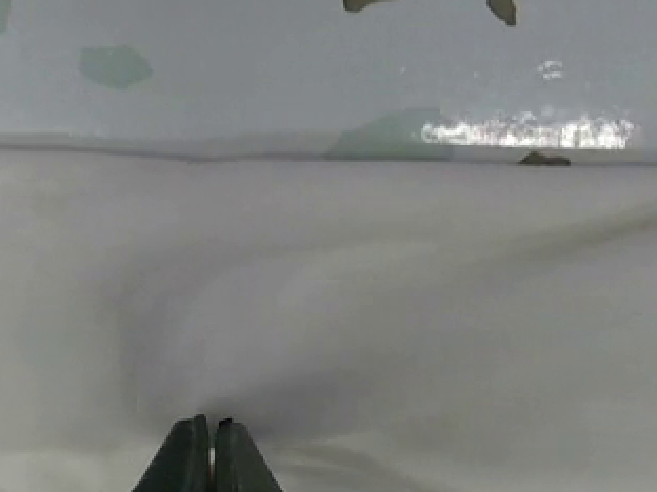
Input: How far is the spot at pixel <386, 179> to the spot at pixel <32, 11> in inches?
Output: Approximately 2.5 in.
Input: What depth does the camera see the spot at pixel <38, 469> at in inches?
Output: Approximately 6.2 in.
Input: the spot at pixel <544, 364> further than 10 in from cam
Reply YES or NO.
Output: NO.
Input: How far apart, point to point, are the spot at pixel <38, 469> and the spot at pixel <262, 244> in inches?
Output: Approximately 2.7 in.
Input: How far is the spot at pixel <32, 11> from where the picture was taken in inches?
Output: Approximately 5.2 in.
